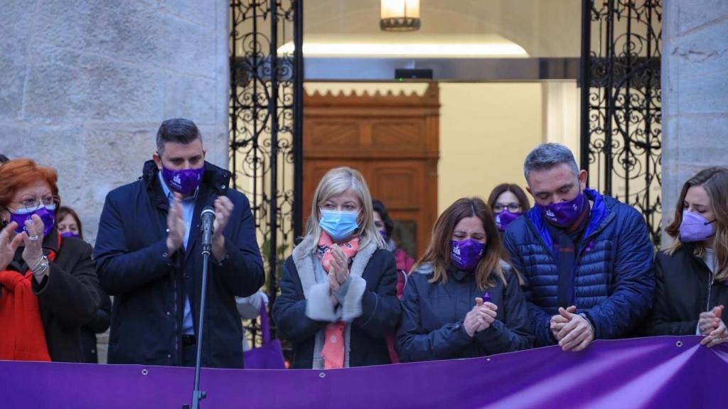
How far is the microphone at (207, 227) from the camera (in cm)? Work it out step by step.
Opposite edges: (207, 207), (207, 252)
True size across the line of sight ~ 16.8 cm
Size in the image = 252 - 207 = 45 px
Focal length ~ 1150 px
Depth = focal length * true size / size in the image = 1150 * 16.8 / 45 = 429.3 cm
